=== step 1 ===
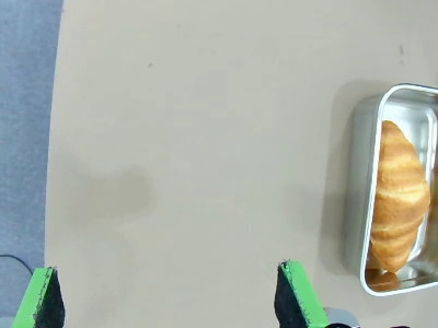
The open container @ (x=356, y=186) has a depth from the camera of fourteen inches.
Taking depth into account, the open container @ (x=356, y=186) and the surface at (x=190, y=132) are six inches apart.
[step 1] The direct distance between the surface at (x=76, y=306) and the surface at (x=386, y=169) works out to twelve inches.
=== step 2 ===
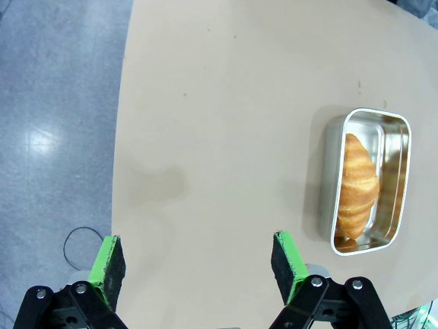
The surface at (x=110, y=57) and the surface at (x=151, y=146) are thirty-nine inches apart.
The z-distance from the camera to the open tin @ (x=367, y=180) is thirteen inches.
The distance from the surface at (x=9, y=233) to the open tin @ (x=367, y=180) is sixty-one inches.
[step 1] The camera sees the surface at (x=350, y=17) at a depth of fourteen inches.
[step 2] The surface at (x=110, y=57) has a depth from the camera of forty-four inches.
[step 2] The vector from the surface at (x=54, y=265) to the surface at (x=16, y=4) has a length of fifty-four inches.
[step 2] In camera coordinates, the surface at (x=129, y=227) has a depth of thirteen inches.
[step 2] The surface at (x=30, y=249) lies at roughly forty-five inches from the camera.
